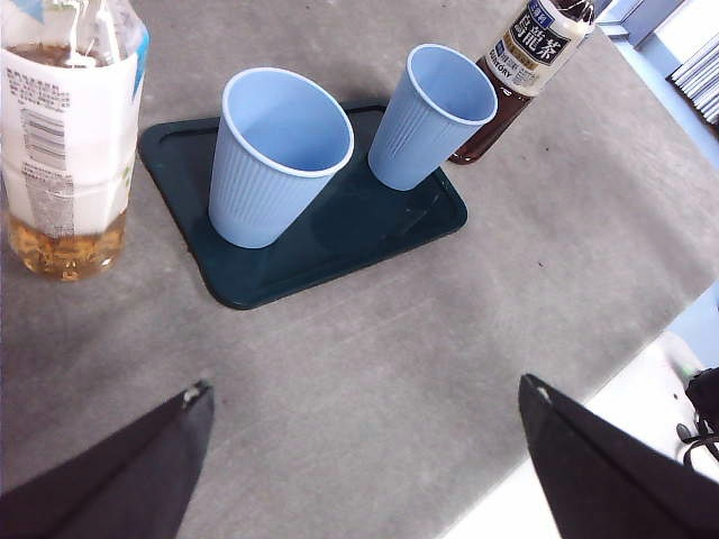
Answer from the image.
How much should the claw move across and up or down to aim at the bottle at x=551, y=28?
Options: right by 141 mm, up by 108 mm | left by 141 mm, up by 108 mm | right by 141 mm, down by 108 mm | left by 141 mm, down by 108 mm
right by 141 mm, up by 108 mm
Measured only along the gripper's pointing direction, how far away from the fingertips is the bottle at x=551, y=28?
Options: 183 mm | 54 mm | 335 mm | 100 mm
335 mm
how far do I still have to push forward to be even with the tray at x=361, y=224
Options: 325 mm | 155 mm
325 mm
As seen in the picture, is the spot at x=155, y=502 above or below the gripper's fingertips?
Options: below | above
below
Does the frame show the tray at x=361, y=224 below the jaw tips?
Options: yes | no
no
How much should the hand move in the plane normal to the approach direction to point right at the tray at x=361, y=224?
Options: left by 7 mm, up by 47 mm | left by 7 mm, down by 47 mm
left by 7 mm, down by 47 mm
